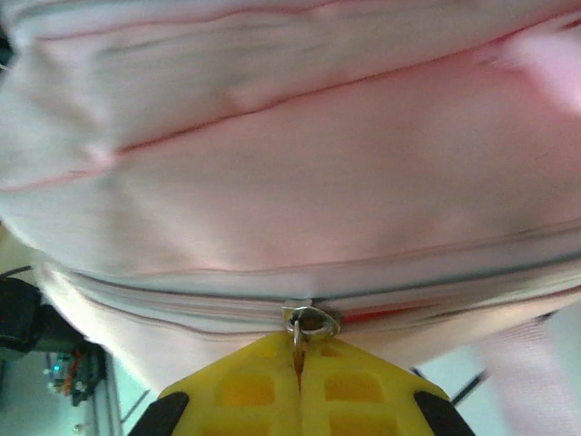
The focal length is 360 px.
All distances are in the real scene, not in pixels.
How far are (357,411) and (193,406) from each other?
0.089 feet

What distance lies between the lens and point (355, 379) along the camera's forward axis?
7.1 centimetres

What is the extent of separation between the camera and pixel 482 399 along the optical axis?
0.625ft

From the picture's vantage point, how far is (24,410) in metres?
0.58

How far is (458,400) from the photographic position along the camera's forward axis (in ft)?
0.65

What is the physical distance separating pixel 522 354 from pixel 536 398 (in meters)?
0.02

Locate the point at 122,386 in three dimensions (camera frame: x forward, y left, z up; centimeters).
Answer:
(42.0, 19.9, -19.5)

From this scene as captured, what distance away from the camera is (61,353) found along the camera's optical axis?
501 mm

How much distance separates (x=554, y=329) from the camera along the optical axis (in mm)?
181

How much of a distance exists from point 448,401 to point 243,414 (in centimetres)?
3.4

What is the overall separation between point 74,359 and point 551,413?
535 millimetres

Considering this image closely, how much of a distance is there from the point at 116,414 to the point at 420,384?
450 millimetres

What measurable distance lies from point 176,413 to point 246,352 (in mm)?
23

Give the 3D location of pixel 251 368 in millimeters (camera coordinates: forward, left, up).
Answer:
(72, 8, -30)

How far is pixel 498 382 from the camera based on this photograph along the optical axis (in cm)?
18.8

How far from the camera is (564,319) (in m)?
0.18

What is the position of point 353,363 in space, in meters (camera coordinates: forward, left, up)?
(0.073, -0.013, -0.029)

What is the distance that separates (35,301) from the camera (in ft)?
1.51
